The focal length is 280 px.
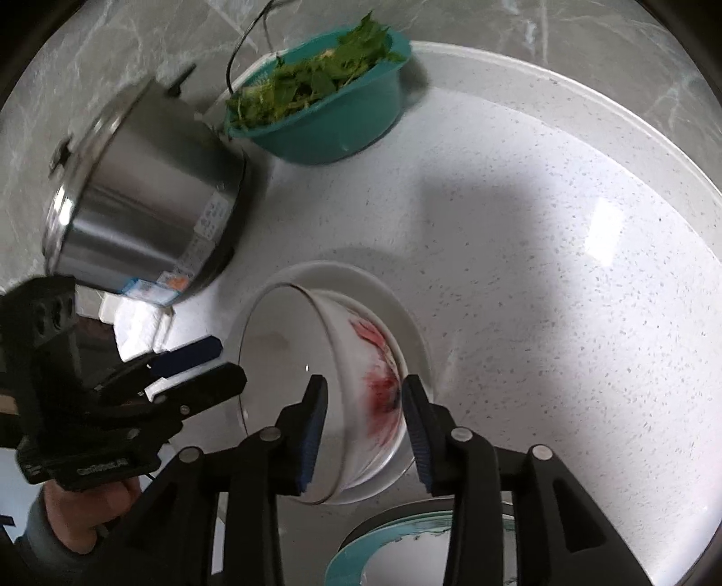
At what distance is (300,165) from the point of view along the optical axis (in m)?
0.276

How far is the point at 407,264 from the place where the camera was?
211 millimetres

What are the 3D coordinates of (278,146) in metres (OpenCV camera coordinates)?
(-0.079, -0.155, 0.216)

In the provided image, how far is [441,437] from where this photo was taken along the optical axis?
0.073 meters

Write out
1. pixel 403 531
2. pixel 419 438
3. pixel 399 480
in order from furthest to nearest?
pixel 399 480 → pixel 403 531 → pixel 419 438

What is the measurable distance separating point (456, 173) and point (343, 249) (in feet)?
0.403

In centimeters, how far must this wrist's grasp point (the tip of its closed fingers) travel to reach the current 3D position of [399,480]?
11.2

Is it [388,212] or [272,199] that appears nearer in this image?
[388,212]

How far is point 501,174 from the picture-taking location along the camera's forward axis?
0.192 meters

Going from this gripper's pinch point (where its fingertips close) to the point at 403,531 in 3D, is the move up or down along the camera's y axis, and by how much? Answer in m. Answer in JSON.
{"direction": "down", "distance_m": 0.118}

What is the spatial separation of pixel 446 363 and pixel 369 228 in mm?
129

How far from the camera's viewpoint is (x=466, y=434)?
71 millimetres

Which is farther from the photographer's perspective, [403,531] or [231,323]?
[231,323]

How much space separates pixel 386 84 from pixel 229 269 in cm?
25.3

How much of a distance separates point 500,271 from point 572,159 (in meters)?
0.142

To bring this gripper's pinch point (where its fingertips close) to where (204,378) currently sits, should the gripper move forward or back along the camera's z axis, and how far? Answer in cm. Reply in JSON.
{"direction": "forward", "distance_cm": 2.8}

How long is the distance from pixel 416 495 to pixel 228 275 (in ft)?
0.956

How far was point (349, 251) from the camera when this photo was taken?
0.762 ft

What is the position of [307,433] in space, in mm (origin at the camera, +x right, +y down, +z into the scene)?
(-17, 39, 78)

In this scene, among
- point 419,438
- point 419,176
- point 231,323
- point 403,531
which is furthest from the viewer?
point 231,323

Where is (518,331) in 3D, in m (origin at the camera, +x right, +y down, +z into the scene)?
(0.110, 0.016, 0.169)

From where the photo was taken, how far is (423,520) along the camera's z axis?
5.48 inches

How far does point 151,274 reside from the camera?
0.211 metres

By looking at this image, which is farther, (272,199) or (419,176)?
(272,199)

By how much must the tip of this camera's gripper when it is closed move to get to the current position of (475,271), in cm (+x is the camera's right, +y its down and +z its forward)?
(8.4, -6.5, 6.0)

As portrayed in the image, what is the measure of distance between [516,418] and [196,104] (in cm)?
59.2

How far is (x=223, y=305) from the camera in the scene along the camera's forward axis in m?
0.280
